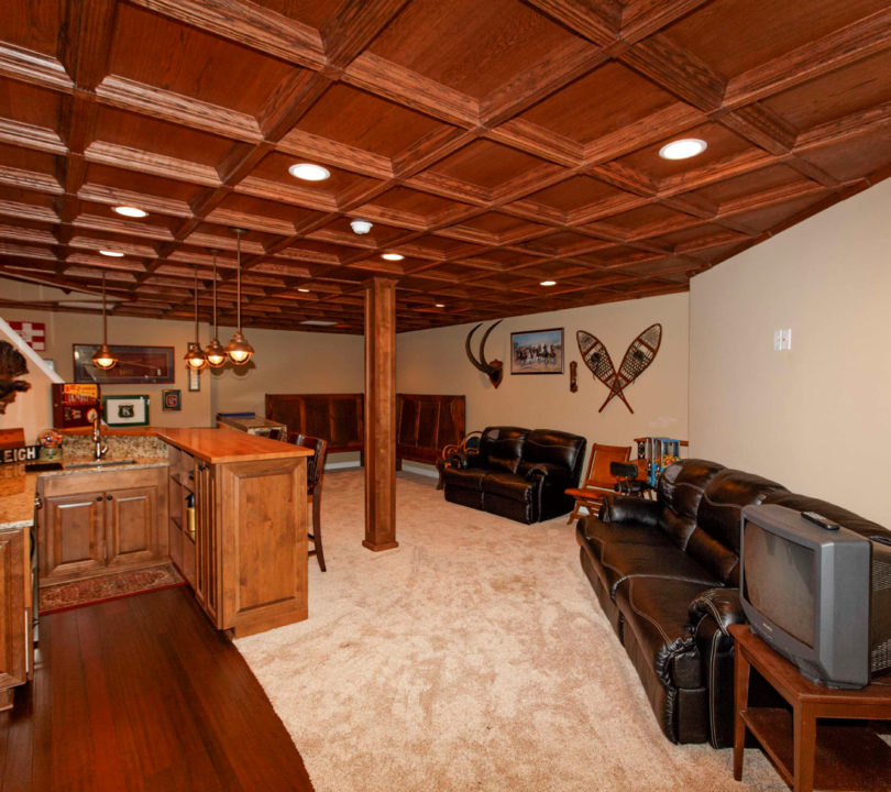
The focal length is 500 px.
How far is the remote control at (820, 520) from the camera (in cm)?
167.4
